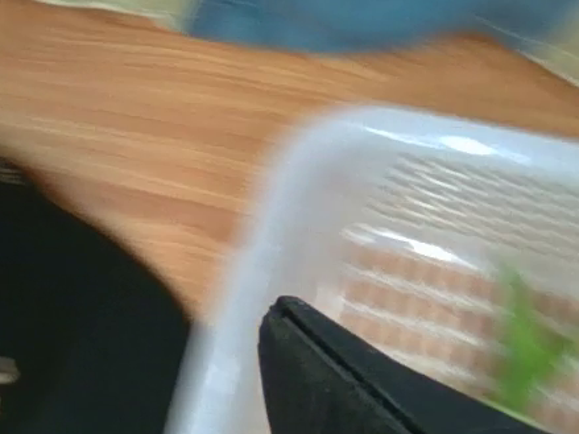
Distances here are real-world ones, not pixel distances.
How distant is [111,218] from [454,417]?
0.335 metres

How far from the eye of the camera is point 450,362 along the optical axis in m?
0.417

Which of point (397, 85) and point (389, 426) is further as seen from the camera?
point (397, 85)

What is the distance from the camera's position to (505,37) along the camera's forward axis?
1.219 ft

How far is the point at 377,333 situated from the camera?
0.417 meters

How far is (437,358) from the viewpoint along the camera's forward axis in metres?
0.417

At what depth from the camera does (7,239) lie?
0.357 meters

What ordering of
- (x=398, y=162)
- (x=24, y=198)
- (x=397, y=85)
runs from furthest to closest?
(x=397, y=85), (x=24, y=198), (x=398, y=162)

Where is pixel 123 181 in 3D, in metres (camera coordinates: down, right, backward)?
(-0.018, -0.082, -0.418)

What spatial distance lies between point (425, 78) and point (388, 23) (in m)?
0.075

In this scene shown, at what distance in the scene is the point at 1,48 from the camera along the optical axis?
41.7 centimetres

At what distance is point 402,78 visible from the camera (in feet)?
1.392

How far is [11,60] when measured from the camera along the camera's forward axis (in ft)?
1.369

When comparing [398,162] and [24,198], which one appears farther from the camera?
[24,198]

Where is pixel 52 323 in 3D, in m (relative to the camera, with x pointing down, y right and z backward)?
(0.048, -0.105, -0.369)

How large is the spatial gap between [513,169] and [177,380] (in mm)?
171

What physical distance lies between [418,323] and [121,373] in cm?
13.8

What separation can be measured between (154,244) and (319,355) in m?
0.304

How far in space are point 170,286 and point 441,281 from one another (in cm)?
12.4

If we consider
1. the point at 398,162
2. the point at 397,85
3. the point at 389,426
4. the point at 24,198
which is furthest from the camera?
the point at 397,85

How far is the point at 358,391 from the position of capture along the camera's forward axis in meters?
0.105

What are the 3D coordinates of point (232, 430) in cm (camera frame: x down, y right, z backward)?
(8.0, -2.2, -32.5)

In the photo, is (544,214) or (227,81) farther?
(227,81)
